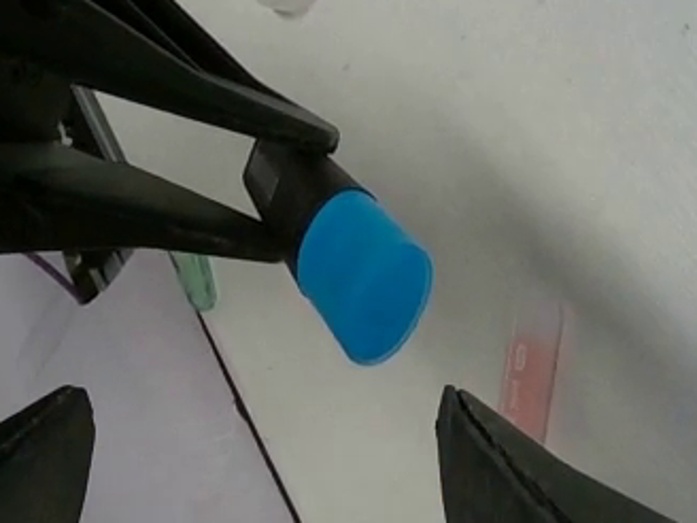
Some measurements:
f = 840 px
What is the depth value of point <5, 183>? 17.9 centimetres
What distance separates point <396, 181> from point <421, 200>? 2.1 centimetres
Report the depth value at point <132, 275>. 63.2 centimetres
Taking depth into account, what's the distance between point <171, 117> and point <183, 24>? 38.4 centimetres
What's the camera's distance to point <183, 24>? 22.3 centimetres
